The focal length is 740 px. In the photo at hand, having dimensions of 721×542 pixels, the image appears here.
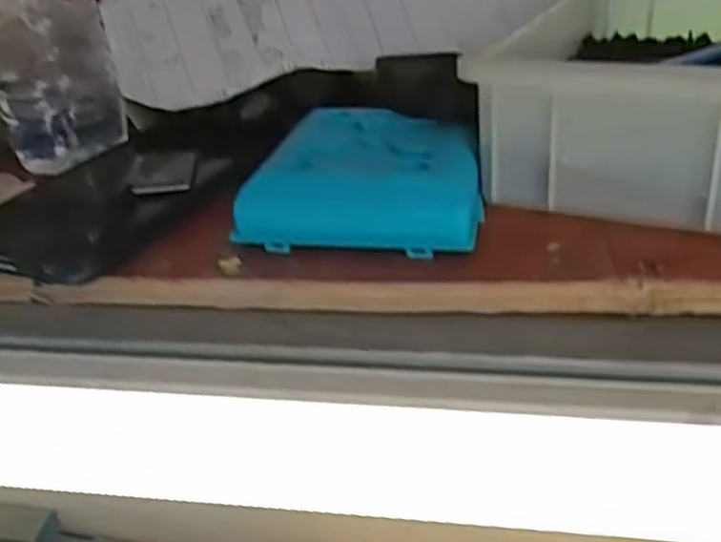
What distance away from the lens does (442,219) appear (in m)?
0.272

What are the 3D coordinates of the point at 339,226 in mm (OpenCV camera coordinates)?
(-8, -17, 282)

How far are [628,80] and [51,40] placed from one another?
0.854ft

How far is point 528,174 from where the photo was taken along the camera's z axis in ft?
0.955

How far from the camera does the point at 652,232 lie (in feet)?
0.908

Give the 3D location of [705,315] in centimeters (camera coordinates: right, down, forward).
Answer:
(11.7, 1.5, 25.1)

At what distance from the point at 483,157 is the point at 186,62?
0.602 feet

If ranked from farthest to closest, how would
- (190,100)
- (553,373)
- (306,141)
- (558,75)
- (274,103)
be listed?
(274,103) → (190,100) → (306,141) → (558,75) → (553,373)

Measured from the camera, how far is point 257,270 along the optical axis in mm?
277

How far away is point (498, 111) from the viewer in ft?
0.933

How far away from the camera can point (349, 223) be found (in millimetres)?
281

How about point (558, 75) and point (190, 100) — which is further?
point (190, 100)

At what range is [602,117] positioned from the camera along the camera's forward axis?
0.267 meters

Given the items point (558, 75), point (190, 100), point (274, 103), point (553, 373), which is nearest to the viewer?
point (553, 373)

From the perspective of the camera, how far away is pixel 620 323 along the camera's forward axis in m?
0.257

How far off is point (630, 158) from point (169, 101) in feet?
0.759

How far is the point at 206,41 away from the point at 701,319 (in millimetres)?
283

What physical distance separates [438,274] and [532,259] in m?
0.034

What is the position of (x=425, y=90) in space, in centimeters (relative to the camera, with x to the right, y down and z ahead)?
(2.9, -8.2, 33.3)

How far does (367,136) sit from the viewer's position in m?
0.318

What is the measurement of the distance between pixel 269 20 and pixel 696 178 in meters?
0.238

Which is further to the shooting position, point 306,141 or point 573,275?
point 306,141

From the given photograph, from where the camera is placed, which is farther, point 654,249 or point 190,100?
point 190,100
